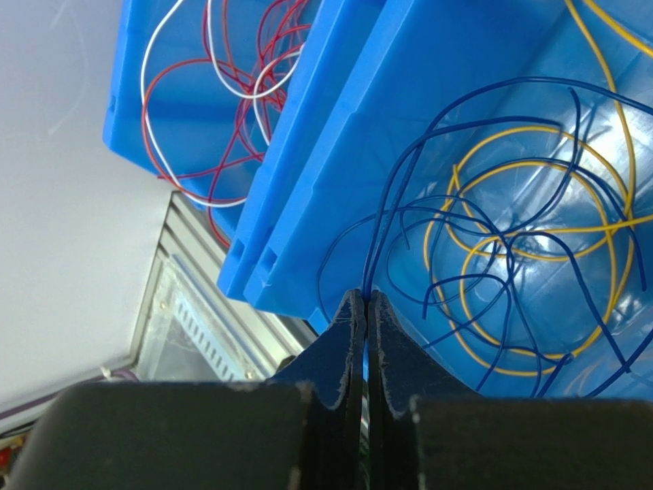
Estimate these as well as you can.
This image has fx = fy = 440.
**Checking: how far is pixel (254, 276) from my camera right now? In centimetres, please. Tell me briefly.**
Pixel (254, 276) lies at roughly 22.5 centimeters from the camera.

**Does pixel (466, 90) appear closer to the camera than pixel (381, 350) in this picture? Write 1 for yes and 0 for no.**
0

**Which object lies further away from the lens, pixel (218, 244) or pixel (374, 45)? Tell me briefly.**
Out of pixel (218, 244) and pixel (374, 45), the one further from the camera is pixel (218, 244).

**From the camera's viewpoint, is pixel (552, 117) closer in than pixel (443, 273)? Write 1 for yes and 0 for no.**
1

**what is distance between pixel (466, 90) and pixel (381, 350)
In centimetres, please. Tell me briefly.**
Going straight from pixel (466, 90) to pixel (381, 350) covers 15.3 centimeters.

